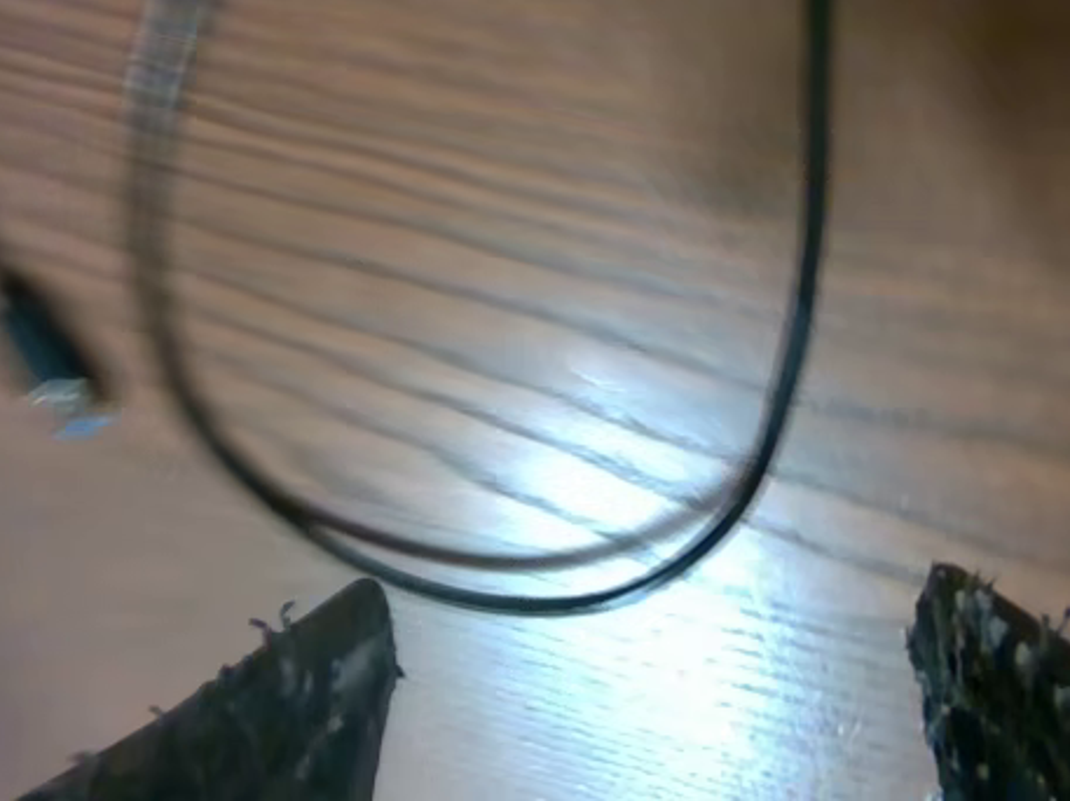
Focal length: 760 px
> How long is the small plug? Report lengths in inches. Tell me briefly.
The real-world length of the small plug comes to approximately 1.7 inches.
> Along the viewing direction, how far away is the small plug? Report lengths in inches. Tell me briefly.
Relative to the camera, the small plug sits at a depth of 8.1 inches.
